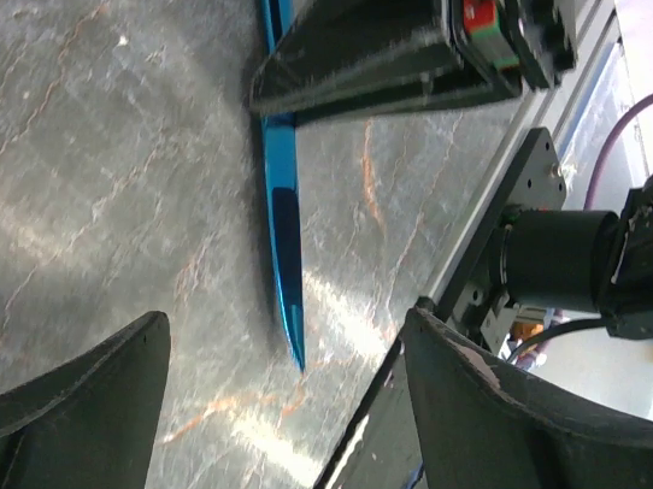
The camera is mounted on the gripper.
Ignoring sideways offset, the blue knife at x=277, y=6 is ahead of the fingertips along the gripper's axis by 125 mm.
